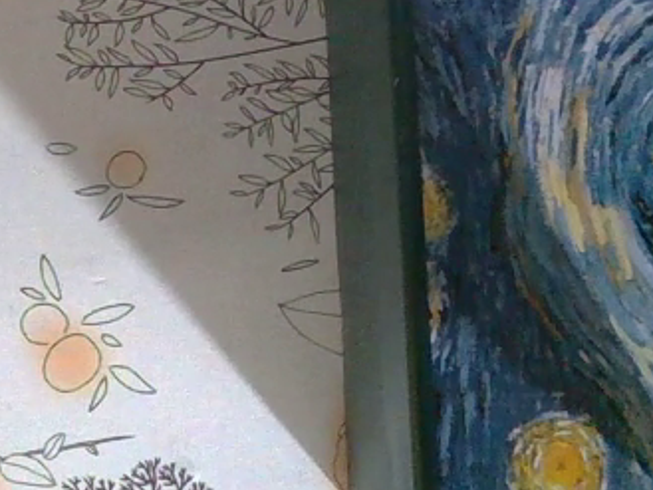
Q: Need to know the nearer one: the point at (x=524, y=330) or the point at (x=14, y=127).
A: The point at (x=524, y=330) is closest.
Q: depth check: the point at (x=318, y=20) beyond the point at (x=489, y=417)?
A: Yep.
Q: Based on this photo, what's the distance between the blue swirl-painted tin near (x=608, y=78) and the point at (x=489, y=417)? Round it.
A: Close to 5 centimeters.
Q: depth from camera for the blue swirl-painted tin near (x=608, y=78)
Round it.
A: I'd estimate 10 centimeters.
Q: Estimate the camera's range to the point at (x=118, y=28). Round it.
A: It's roughly 16 centimeters from the lens.
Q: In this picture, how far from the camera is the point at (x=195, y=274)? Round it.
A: About 17 centimeters.
